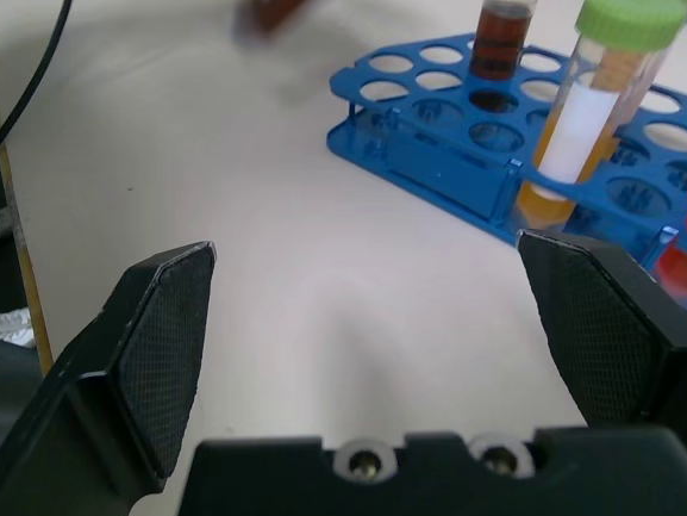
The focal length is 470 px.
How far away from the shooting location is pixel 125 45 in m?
0.370

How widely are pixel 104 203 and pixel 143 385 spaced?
218 millimetres

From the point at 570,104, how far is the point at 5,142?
318 millimetres

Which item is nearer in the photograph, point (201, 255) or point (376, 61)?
point (201, 255)

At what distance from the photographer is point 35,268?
0.729 feet

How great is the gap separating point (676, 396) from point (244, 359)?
0.518ft

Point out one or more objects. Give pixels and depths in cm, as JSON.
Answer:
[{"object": "rack", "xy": [455, 154], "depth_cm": 24.0}]

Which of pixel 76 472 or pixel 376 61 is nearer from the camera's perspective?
pixel 76 472

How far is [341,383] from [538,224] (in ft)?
0.419

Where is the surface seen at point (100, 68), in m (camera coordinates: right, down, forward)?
(-0.184, -0.144, 0.345)

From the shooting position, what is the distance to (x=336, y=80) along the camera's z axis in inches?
10.61

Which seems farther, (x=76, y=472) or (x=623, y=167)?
(x=623, y=167)

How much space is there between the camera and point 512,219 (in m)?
0.243

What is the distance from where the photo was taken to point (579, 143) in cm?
20.3

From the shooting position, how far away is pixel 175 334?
0.257 ft

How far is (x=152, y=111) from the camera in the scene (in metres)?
0.311

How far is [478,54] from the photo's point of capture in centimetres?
27.0

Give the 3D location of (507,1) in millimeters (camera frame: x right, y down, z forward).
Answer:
(86, -134, 244)
